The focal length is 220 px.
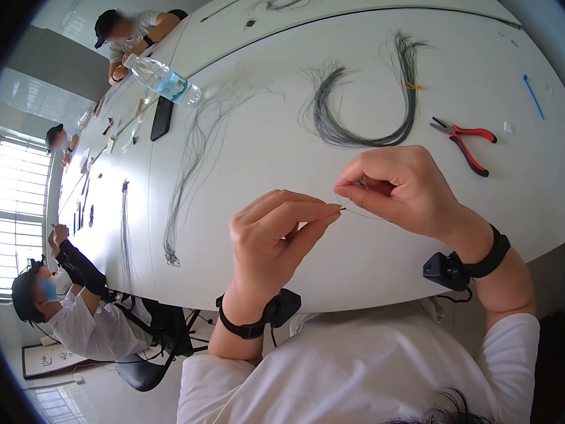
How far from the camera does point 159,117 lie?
0.501m

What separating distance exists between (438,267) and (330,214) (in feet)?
0.497

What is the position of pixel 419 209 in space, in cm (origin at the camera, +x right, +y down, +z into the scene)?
(11.0, -0.2, 15.0)

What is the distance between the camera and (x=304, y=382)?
174mm

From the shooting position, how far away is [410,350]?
177 millimetres

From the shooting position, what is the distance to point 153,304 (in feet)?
2.895

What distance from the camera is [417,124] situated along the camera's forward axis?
26.6 cm

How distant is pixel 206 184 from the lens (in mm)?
404

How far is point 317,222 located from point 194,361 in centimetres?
28.0

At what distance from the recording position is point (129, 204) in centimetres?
53.9

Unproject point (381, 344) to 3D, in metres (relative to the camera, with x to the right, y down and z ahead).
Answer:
(0.113, 0.157, 0.200)

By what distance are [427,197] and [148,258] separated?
58.2 centimetres

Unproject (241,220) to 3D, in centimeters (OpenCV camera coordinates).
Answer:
(-3.5, 0.7, 18.1)

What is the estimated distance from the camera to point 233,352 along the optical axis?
0.265 metres

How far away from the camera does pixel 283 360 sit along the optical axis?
0.215 meters
